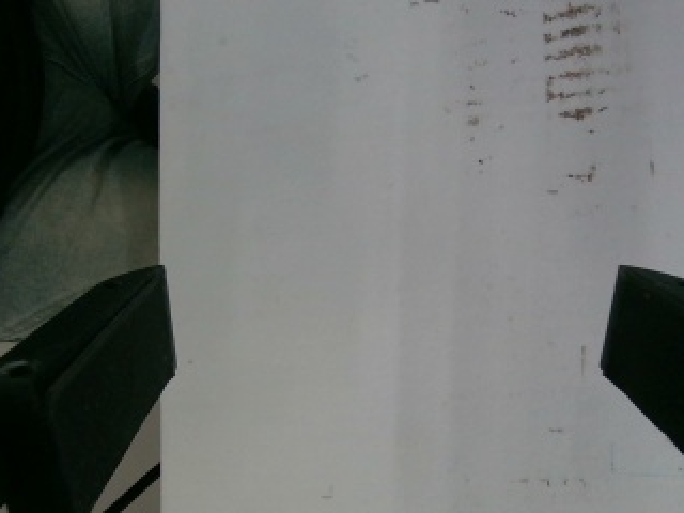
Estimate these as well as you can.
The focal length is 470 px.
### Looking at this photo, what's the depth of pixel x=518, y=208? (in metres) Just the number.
0.250

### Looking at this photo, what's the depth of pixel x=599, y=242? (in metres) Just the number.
0.244

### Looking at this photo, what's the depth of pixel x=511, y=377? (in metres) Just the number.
0.249

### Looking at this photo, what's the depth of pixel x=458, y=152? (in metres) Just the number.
0.255

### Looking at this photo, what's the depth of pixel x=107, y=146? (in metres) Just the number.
0.448

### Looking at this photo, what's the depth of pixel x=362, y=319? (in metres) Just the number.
0.260

